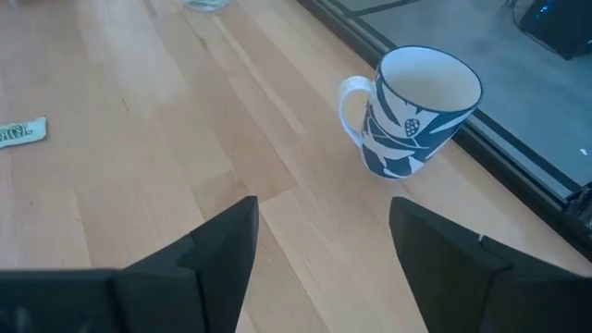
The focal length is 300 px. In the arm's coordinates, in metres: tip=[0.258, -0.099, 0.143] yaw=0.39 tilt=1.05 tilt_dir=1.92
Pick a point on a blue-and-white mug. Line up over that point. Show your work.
Blue-and-white mug: pixel (426, 89)
Spot straight below the gripper: (296, 319)
Gap right in the picture ≈ 0.120 m
Gap up in the picture ≈ 0.185 m
Picture right, in the arm's axes = (cos(yaw), sin(yaw)) = (cos(0.39), sin(0.39)) = (0.925, 0.380)
Picture up, in the arm's axes = (-sin(yaw), cos(yaw)) = (-0.380, 0.925)
Move = gap right × picture right + gap up × picture up = 0.120 × (0.925, 0.380) + 0.185 × (-0.380, 0.925) = (0.041, 0.217) m
Target = tip + move = (0.258, -0.099) + (0.041, 0.217) = (0.299, 0.118) m
Length of the move = √(0.041² + 0.217²) = 0.221 m
Lined up to begin with (within 0.02 m)? 0.221 ≥ 0.02, so no
